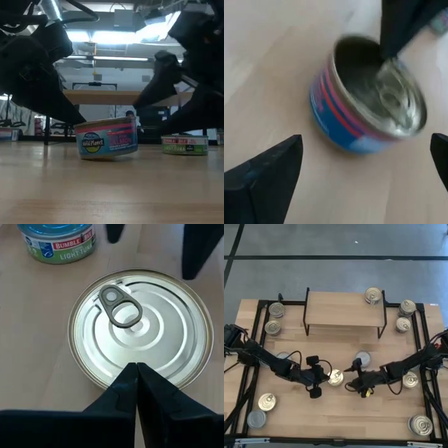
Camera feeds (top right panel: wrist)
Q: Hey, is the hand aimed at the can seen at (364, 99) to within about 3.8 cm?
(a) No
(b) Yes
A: b
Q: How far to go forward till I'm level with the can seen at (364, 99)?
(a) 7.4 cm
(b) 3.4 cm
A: b
